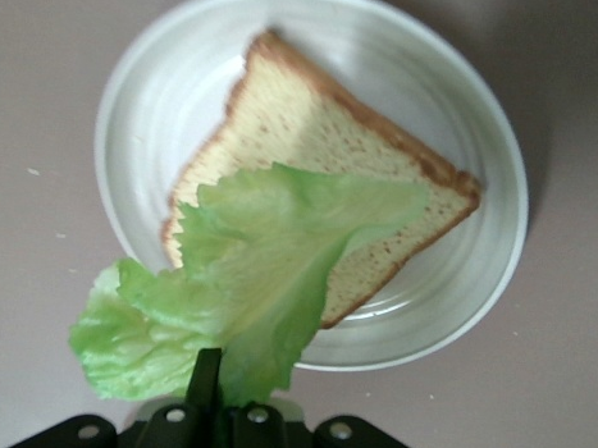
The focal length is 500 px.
Q: For the leaf located at column 246, row 275 and the plate located at column 158, row 108, whose distance to the camera is larger?
A: plate
Q: What depth would a depth sensor at the camera report for the slice located at column 299, row 133? Use millimetres. Number only.
A: 208
Q: How far into the scene is the point at column 149, row 288, counting from the camera? Use millimetres. Number only.
A: 159
Q: Given 590 millimetres, is the point at column 208, row 126 nearer the camera than that? (Y/N)
A: Y
Q: Which is nearer to the camera, would you say: the point at column 8, row 261 or the point at column 293, row 197?
A: point at column 293, row 197
Q: From where this photo was taken, how far away is the point at column 113, row 329? Use millimetres. Number only.
A: 158
